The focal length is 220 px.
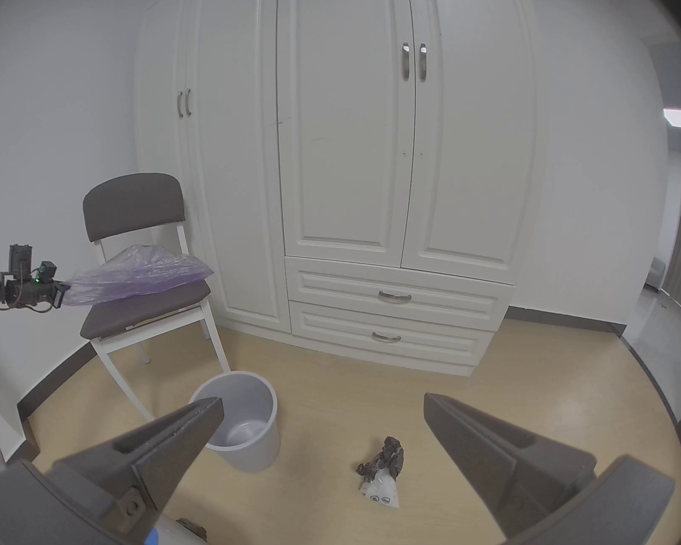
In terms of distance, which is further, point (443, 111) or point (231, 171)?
point (231, 171)

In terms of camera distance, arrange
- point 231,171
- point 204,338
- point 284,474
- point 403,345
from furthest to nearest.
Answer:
point 204,338, point 403,345, point 231,171, point 284,474

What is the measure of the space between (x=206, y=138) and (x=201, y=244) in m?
0.439

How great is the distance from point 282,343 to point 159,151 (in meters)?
1.047

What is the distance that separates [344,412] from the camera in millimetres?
668

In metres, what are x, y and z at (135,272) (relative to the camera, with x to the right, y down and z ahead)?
(-0.608, -0.013, 0.486)

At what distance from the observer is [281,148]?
2.028ft

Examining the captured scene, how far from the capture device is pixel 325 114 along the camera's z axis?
55.5 cm

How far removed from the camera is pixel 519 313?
119.8cm

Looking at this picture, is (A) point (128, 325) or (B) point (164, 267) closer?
(A) point (128, 325)

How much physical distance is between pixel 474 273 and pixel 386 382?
0.513 meters

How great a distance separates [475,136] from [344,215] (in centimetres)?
44.1

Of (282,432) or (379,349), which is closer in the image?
(282,432)

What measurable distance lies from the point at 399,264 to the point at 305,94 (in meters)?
0.589

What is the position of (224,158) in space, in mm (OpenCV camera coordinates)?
(-396, -410, 663)

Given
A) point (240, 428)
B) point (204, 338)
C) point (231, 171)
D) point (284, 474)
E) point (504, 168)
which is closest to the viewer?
point (284, 474)

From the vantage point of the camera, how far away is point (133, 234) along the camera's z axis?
3.064 ft

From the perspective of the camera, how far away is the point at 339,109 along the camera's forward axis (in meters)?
0.543

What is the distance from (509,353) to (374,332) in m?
0.781

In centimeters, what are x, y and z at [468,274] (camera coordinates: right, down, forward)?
(40.6, 0.0, 64.4)

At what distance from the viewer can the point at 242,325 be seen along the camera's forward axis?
0.989 metres

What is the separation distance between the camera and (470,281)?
2.128ft

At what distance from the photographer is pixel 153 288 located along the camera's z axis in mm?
483
